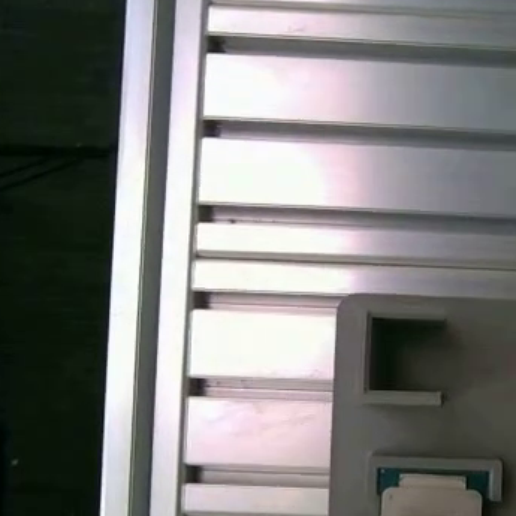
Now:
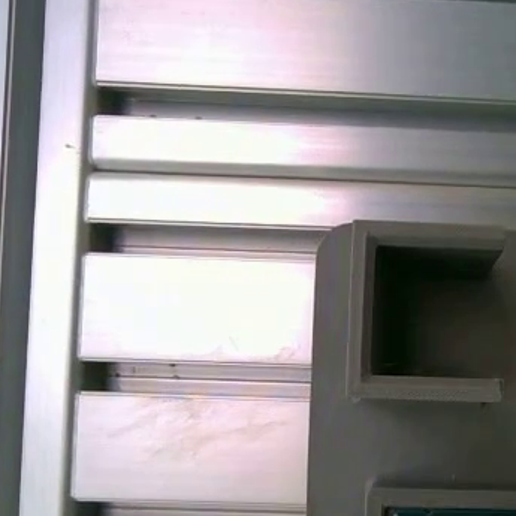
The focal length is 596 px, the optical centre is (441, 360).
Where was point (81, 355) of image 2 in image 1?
[190, 374]
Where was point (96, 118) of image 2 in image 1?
[198, 225]
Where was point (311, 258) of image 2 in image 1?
[333, 312]
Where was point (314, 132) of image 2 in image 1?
[335, 233]
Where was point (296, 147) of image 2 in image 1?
[324, 242]
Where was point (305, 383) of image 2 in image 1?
[328, 392]
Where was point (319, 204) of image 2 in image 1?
[338, 279]
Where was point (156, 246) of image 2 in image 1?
[235, 304]
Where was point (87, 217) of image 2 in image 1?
[193, 287]
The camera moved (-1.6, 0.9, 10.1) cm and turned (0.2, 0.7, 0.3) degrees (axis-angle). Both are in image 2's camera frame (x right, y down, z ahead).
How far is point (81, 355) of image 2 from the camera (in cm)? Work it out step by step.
Same point in image 1: (190, 374)
Lens distortion: small
Without the rotation = (190, 374) rotated by (-0.2, -0.7, -0.3) degrees = (181, 378)
Shift in x = 181 - 81 = 100 px
Pixels from centre = 181 - 441 = -260 px
Depth = (focal length * move right - pixels from centre * move ahead) / shift = (596 * (-1.6) - (-260) * 10.1) / 100 = (-953.6 - (-2626)) / 100 = 1672.4 / 100 = 16.7 cm
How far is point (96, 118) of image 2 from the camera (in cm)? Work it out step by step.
Same point in image 1: (198, 225)
Lens distortion: small
Without the rotation = (198, 225) rotated by (-0.2, -0.7, -0.3) degrees = (189, 228)
Shift in y = 228 - 118 = 110 px
Pixels from centre = 228 - 360 = -132 px
Depth = (focal length * move down - pixels from centre * move ahead) / shift = (596 * 0.9 - (-132) * 10.1) / 110 = (536.4 - (-1333.2)) / 110 = 1869.6 / 110 = 17.0 cm
